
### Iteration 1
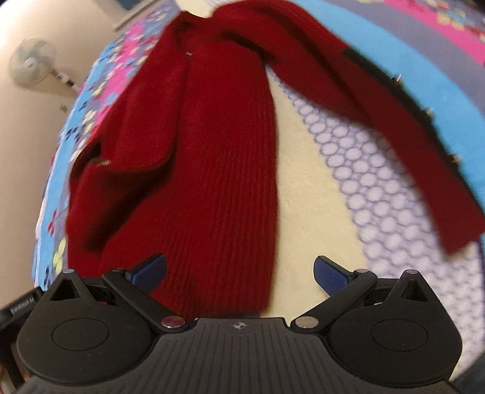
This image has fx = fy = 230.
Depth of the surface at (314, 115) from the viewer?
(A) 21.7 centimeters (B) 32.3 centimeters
A
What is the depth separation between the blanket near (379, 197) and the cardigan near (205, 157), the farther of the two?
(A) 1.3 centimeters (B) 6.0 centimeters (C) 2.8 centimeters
B

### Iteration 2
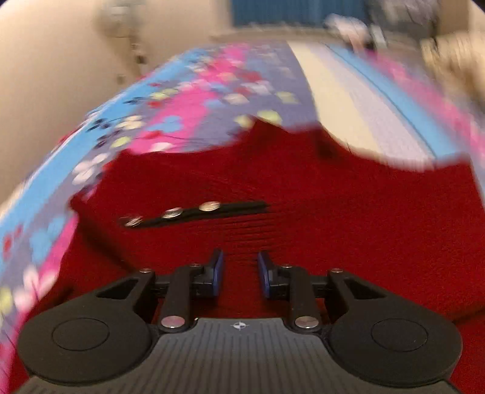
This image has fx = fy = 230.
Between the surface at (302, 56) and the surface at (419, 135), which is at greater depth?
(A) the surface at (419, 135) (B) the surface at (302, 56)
B
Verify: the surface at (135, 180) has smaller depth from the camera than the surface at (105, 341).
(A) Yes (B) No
B
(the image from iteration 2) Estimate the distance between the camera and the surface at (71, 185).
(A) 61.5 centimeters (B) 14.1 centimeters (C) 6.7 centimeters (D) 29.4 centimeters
D

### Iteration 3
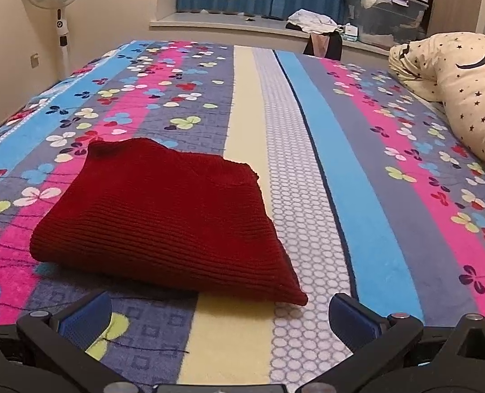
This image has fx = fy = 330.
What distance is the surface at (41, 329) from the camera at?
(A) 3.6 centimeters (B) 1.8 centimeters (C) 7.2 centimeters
C
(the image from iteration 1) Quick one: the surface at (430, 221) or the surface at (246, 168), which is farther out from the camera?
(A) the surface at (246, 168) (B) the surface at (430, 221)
A
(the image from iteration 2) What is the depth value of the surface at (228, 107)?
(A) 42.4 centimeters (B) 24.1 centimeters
A
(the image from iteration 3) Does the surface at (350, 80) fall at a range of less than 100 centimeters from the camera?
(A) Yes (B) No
B
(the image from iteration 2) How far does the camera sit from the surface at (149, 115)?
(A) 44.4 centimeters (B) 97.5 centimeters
A
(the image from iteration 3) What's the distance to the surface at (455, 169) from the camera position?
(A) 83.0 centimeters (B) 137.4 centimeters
A
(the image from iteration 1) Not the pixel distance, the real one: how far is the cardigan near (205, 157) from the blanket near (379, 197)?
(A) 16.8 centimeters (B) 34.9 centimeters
A
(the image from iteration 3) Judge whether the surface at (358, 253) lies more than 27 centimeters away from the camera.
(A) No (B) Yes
B
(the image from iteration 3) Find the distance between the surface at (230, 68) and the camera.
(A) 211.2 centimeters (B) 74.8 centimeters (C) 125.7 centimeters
C
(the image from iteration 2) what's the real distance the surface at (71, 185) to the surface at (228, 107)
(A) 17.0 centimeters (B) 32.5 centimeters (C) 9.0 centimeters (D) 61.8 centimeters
B
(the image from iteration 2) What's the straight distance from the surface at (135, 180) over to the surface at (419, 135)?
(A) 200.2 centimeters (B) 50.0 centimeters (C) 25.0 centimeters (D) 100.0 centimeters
B
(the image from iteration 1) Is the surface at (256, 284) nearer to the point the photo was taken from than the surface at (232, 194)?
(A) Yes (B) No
A
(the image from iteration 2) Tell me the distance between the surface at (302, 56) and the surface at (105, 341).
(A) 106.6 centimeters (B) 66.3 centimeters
A
